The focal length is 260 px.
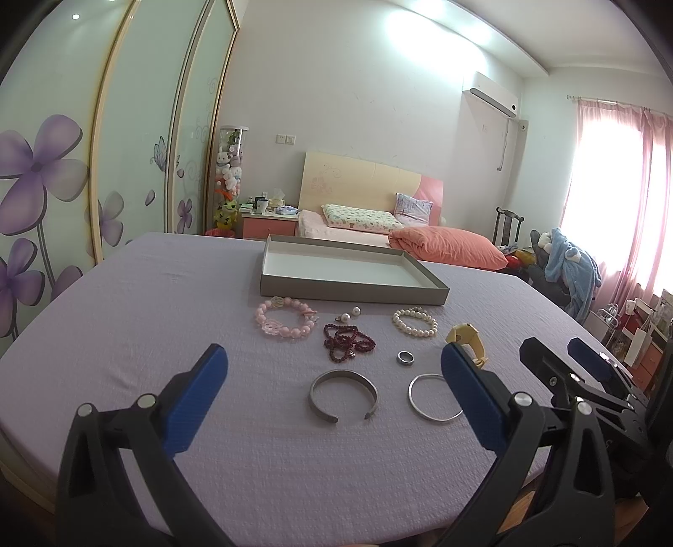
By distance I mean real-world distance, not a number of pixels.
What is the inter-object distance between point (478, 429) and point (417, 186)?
2.700 meters

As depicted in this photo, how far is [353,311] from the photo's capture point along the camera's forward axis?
1.222 feet

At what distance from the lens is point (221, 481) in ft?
0.420

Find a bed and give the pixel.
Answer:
(343, 234)

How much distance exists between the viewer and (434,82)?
207.0 centimetres

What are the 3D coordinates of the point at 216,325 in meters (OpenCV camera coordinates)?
(-0.147, 0.063, 0.293)

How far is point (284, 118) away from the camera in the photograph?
2009mm

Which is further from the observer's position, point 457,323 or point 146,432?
point 457,323

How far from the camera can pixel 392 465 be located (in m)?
0.167

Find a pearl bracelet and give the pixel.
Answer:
(414, 322)

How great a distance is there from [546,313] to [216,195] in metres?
2.317

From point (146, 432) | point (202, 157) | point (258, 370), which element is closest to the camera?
point (146, 432)

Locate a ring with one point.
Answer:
(406, 358)

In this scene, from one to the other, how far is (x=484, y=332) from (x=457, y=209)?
2766mm

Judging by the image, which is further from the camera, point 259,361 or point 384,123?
point 384,123

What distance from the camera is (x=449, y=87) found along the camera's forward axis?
6.918 ft

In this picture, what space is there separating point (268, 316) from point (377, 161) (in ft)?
7.808

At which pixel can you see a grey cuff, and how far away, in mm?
[343,394], 236 mm

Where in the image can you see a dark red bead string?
(348,341)

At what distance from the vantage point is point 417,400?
9.37 inches

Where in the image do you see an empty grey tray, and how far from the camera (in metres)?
(349,290), 0.397 metres

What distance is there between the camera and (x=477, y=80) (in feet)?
6.479

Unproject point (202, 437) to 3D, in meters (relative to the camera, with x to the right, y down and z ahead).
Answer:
(-0.108, 0.131, 0.157)
